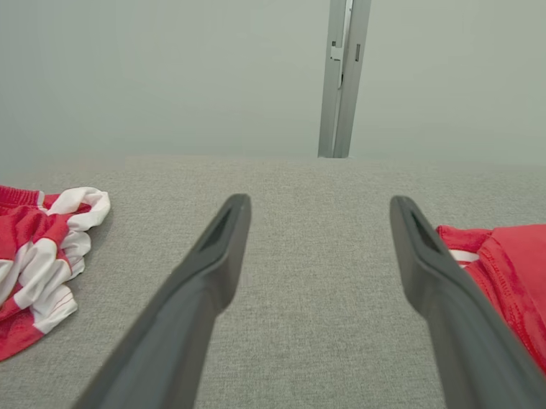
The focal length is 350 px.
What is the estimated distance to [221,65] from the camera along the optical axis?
733mm

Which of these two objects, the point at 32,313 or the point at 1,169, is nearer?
the point at 32,313

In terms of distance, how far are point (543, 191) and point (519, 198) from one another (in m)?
0.06

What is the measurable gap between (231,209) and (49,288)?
22.9 cm

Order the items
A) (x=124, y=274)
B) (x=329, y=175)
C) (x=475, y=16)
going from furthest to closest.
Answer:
(x=475, y=16) > (x=329, y=175) > (x=124, y=274)

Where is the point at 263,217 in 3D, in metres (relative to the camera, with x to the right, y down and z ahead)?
(-0.009, 0.013, 0.364)

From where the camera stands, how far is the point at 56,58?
0.72 m

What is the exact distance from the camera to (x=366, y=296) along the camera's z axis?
274 millimetres

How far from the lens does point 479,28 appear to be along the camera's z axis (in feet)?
2.27

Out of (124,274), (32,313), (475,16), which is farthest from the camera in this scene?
(475,16)

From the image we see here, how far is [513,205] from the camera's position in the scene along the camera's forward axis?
39.5 cm

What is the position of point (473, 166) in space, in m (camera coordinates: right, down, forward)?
(0.306, -0.058, 0.503)

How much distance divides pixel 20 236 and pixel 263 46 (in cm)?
59.0

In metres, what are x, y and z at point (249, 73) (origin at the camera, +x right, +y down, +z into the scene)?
(-0.049, -0.279, 0.742)

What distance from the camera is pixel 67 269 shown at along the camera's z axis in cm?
27.1

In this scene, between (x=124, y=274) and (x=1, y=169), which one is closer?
(x=124, y=274)

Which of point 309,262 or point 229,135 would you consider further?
point 229,135

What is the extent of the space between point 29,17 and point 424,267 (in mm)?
867

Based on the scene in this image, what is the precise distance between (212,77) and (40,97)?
361 mm

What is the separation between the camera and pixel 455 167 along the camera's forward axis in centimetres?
49.2

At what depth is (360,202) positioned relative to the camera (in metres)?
0.39

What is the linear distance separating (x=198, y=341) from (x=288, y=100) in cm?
74.7

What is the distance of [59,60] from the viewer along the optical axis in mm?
724
